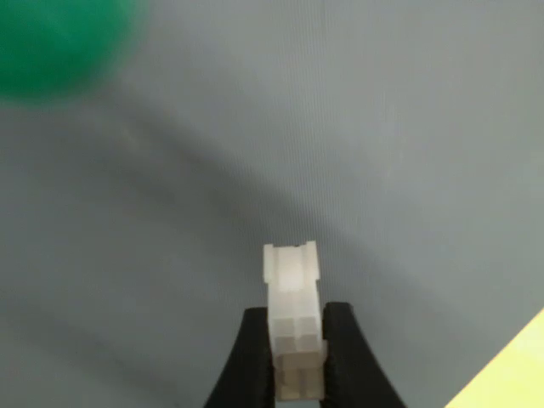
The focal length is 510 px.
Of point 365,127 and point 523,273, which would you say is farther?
point 523,273

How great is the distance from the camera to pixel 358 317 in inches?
7.95

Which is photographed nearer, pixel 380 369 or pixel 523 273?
pixel 380 369

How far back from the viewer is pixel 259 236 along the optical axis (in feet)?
0.617

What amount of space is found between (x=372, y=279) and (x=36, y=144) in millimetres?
128

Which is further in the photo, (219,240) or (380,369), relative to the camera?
(219,240)

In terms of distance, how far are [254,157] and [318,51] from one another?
0.040 meters

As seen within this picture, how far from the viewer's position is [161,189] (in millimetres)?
180

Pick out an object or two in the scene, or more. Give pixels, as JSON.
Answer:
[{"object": "white terminal", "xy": [290, 293]}]

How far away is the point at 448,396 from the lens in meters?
0.217

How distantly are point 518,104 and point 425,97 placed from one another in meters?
0.030

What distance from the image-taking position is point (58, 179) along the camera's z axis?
0.179 meters

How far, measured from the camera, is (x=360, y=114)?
17.1 cm

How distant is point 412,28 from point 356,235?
7.2cm

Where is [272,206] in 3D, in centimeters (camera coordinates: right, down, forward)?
(0.0, 0.1, 18.4)

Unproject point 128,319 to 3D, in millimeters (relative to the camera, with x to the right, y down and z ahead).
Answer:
(-56, 45, 201)

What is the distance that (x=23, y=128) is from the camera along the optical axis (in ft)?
0.562

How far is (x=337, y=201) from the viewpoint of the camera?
7.21 inches
